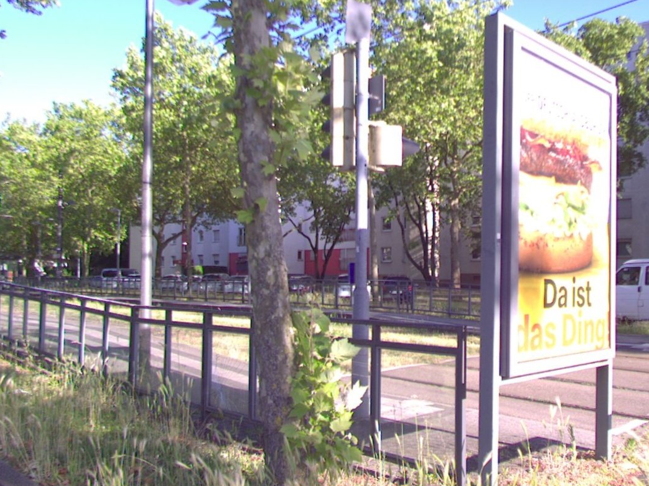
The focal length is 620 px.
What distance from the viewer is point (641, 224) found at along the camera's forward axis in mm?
40367

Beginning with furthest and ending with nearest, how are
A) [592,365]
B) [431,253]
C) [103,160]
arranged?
[431,253] > [103,160] > [592,365]

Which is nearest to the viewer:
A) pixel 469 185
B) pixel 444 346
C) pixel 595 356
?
pixel 595 356

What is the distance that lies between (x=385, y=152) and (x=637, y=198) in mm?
40899

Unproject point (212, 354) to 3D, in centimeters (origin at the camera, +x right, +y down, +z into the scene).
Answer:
(-180, 179, 1043)

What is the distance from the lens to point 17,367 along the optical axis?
8775 millimetres

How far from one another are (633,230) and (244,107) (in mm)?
43285

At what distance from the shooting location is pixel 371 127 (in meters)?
5.89

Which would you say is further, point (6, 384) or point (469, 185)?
point (469, 185)

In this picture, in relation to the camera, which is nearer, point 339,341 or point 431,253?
point 339,341

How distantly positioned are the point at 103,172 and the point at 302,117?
3903cm

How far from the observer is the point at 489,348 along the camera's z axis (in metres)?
11.4

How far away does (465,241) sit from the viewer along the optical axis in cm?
4479

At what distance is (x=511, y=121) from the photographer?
3229 mm

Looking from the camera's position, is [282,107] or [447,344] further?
[447,344]

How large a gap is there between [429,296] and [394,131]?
12.1 m

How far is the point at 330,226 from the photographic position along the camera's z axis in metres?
47.0

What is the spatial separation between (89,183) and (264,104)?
39900 millimetres

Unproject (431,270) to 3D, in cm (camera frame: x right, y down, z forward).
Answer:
(858, 210, 4808)

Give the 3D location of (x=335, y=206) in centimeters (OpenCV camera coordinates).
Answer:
(85, -232, 4080)

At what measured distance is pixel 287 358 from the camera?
397 inches

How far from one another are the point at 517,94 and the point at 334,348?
8831 mm

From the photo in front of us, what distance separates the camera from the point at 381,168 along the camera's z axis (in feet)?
19.2
